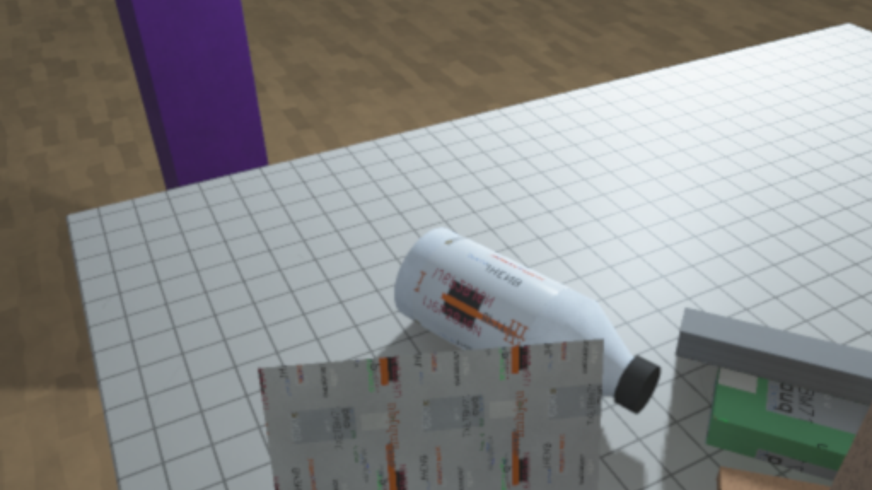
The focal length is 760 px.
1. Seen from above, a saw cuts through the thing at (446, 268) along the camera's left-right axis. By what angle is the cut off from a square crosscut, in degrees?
about 49 degrees
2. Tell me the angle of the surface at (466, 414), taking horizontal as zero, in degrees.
about 74 degrees
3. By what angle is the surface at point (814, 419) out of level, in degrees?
about 0 degrees
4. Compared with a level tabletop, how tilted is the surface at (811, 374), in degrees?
about 60 degrees
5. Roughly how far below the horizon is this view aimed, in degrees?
about 37 degrees
